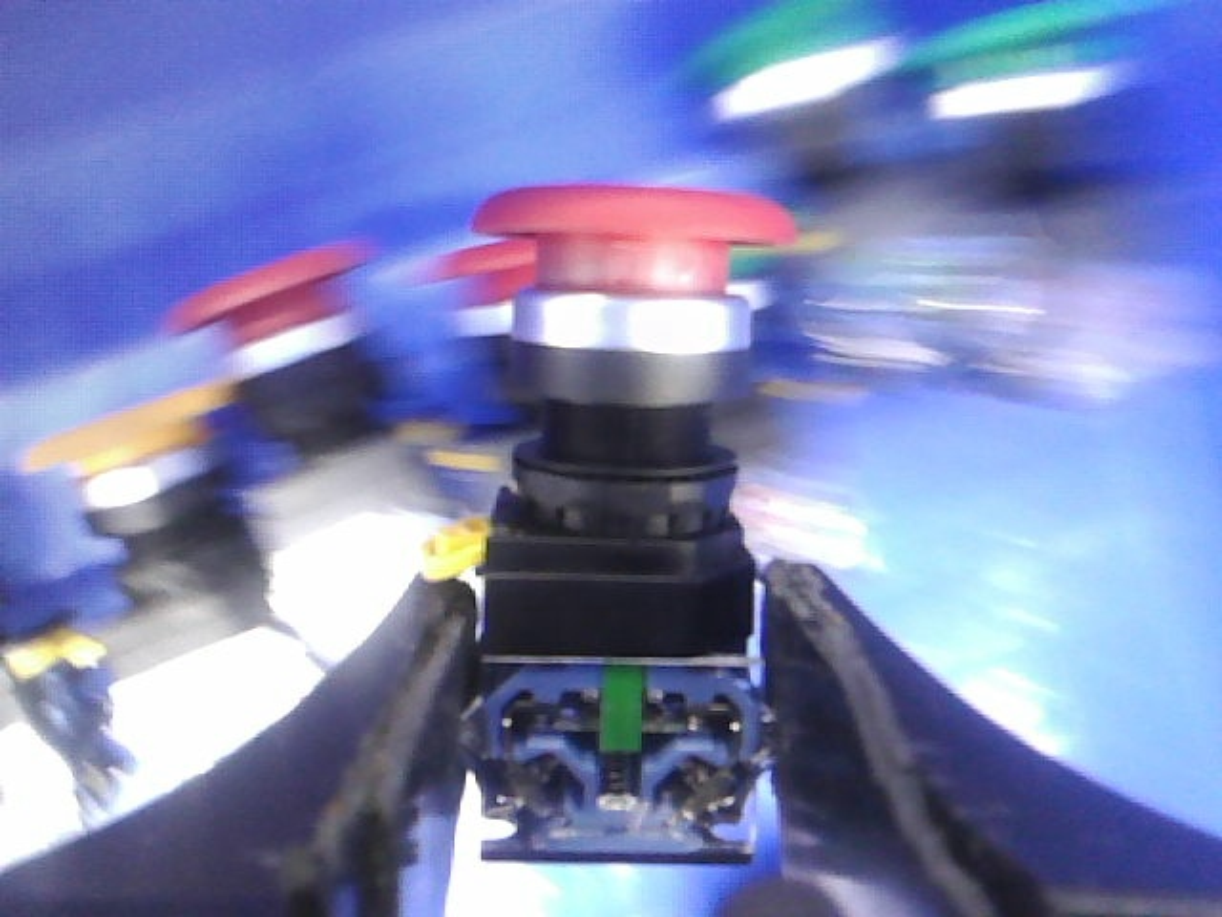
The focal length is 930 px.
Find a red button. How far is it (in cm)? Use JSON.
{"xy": [608, 237], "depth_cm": 9.9}
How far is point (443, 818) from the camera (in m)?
0.097
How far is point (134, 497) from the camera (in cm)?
19.4
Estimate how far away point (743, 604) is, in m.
0.107
